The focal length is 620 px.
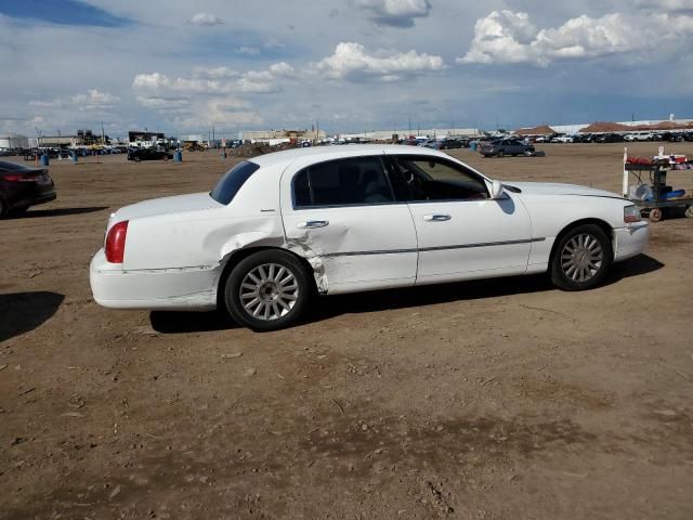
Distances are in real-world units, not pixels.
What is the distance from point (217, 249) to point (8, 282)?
3906mm

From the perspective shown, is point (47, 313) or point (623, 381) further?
point (47, 313)

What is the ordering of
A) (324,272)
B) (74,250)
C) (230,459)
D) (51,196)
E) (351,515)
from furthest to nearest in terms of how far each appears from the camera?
(51,196), (74,250), (324,272), (230,459), (351,515)

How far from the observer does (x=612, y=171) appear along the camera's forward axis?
23.7 metres

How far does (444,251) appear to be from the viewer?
5688mm

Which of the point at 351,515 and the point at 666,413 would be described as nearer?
the point at 351,515

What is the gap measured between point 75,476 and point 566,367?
10.7 feet

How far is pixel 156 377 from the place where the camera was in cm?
459

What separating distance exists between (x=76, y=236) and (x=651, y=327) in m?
9.51

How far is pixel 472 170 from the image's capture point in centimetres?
594

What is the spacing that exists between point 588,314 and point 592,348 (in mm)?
869

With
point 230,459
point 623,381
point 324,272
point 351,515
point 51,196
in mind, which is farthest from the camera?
point 51,196

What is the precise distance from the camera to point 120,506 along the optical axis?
9.86ft

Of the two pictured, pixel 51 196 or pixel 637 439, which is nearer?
pixel 637 439

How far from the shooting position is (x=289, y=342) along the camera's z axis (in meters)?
5.19

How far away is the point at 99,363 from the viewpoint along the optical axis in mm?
4895

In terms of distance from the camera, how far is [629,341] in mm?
4875

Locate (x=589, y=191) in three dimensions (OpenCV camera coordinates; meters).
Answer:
(2.58, -0.73, 6.56)

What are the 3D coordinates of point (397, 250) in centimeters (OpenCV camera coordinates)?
(46, -8, 557)

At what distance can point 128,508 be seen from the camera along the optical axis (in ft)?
9.81

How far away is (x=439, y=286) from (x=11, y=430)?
4272mm

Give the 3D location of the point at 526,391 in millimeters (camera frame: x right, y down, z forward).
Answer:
(1185, 865, 4066)

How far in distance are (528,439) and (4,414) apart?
10.8ft
